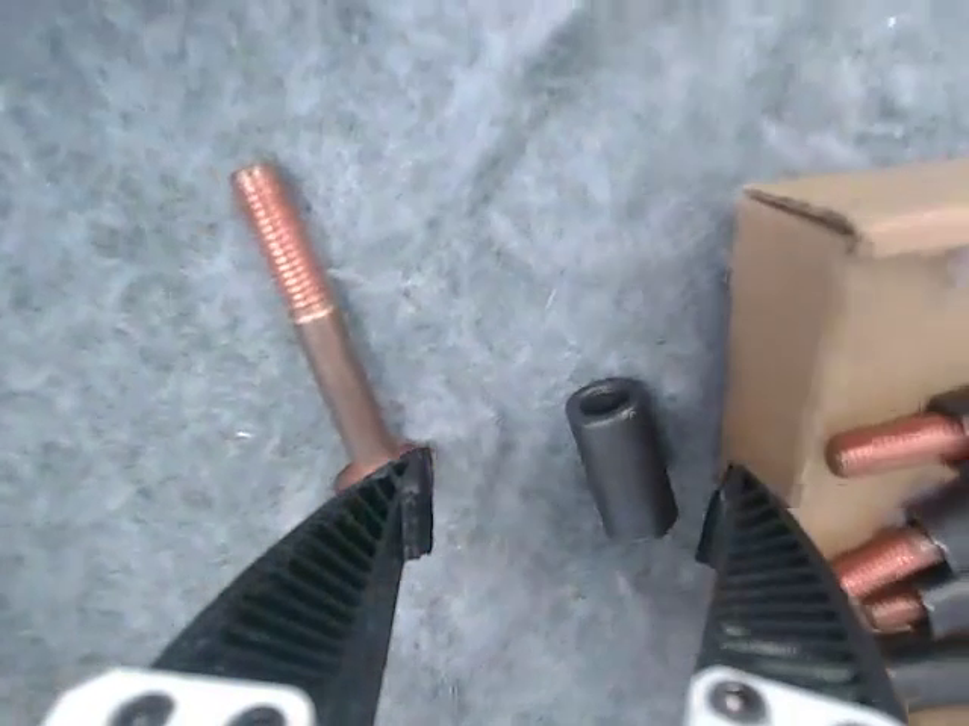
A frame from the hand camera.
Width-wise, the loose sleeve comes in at 20 mm.
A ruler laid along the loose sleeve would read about 38 mm.
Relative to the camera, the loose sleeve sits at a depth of 153 mm.
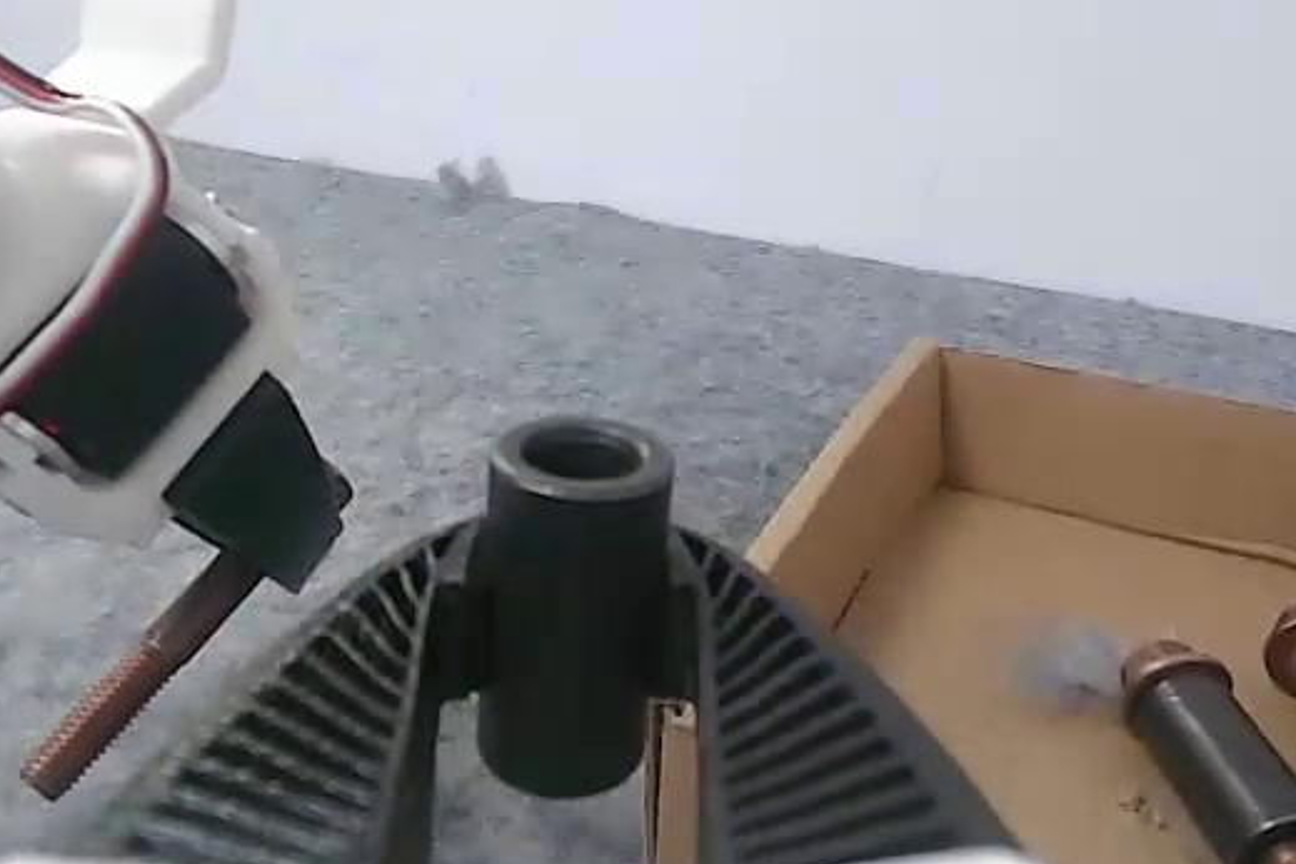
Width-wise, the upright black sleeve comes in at 19 mm.
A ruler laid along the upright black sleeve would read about 38 mm.
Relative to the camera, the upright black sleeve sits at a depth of 108 mm.
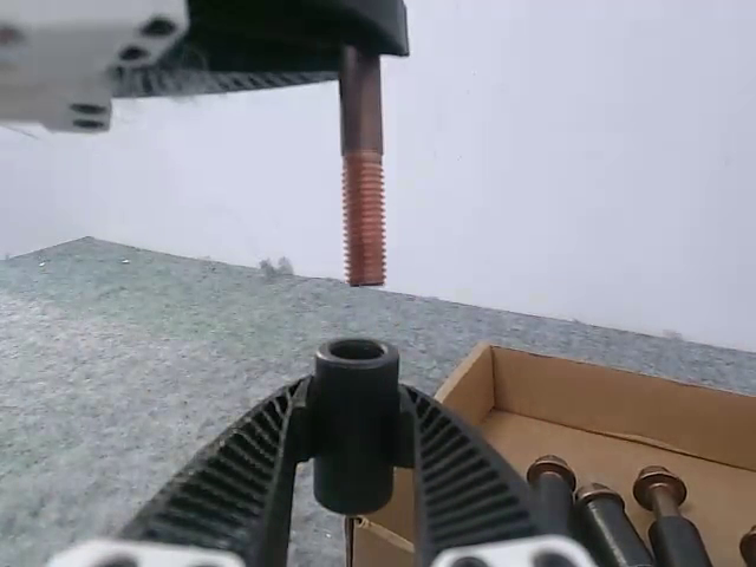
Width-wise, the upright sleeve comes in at 18 mm.
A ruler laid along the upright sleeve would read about 38 mm.
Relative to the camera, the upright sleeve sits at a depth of 112 mm.
